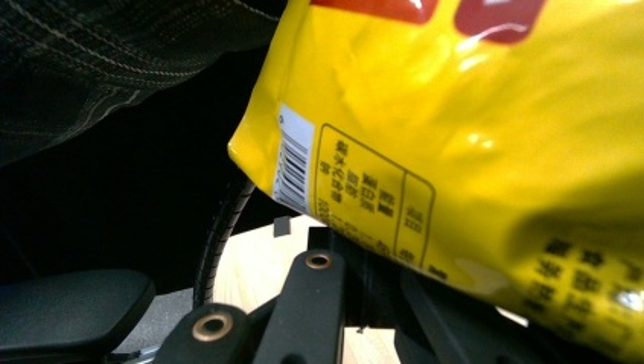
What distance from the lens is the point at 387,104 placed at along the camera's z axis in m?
0.069

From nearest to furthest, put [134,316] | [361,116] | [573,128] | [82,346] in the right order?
[573,128], [361,116], [82,346], [134,316]

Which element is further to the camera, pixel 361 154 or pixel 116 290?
pixel 116 290

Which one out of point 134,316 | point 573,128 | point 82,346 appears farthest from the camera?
point 134,316

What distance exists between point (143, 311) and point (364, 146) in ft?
0.965

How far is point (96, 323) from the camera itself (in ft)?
0.828

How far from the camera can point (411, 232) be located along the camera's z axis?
63 millimetres

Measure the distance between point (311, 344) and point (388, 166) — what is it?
0.039 m

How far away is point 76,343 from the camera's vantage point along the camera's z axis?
0.782 feet

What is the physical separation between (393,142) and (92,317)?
293 mm

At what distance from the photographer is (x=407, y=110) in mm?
67

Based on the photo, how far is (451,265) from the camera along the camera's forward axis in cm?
6.0

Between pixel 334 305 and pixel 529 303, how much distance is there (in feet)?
0.105

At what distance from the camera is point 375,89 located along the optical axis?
0.232 ft

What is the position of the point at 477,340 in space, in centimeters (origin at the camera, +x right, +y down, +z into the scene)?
(2.6, 2.7, 5.5)

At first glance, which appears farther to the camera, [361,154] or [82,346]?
[82,346]

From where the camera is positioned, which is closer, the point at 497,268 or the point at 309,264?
the point at 497,268

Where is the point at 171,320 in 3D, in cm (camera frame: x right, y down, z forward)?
(-56.5, 52.0, 123.4)

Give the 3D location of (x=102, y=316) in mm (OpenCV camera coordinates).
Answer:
(-172, 105, 258)

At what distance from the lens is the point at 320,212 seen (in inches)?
3.00

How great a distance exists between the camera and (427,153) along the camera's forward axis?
0.061 metres
